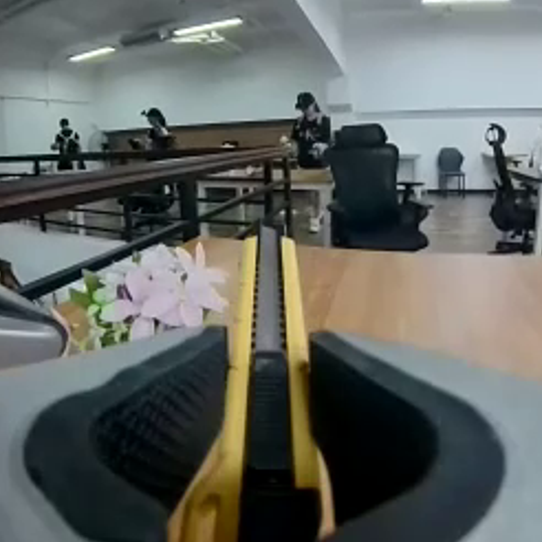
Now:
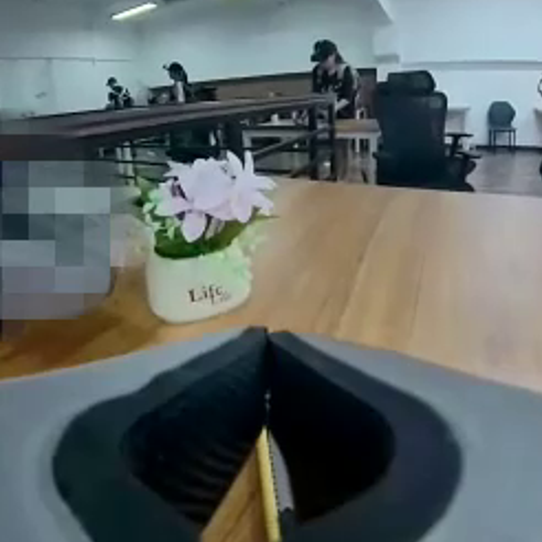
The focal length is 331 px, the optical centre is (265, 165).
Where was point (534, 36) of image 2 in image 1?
[481, 84]
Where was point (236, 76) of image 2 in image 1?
[192, 123]
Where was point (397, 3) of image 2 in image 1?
[350, 56]
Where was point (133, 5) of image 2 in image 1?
[91, 48]
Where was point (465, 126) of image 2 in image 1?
[416, 174]
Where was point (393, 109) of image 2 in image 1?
[346, 161]
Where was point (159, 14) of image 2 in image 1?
[117, 58]
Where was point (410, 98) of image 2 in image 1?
[363, 150]
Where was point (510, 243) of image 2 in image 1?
[465, 309]
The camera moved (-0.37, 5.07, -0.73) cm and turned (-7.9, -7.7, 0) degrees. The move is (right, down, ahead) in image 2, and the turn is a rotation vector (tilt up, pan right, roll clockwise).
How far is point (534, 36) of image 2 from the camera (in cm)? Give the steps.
Same point in image 1: (481, 84)
Lens distortion: too large to triangulate
Estimated depth: about 422.8 cm
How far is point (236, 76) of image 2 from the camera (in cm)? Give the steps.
Same point in image 1: (192, 123)
Lens distortion: small
Corrected for the turn = (192, 123) rotated by (7.9, 7.7, 0) degrees = (236, 77)
Disparity in y = 77 - 76 = 1 px, too small to triangulate
Estimated depth: about 646.3 cm
